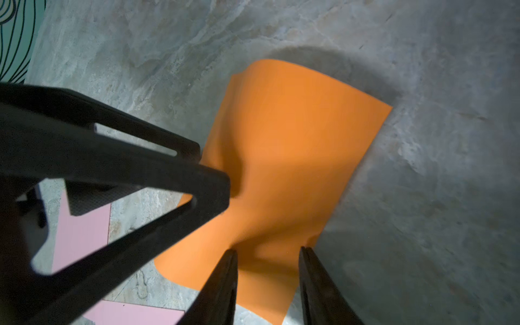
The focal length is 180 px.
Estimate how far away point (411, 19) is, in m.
0.09
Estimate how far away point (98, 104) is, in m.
0.10
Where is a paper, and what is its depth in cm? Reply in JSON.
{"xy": [292, 146], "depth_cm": 9.8}
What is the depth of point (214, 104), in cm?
13.5
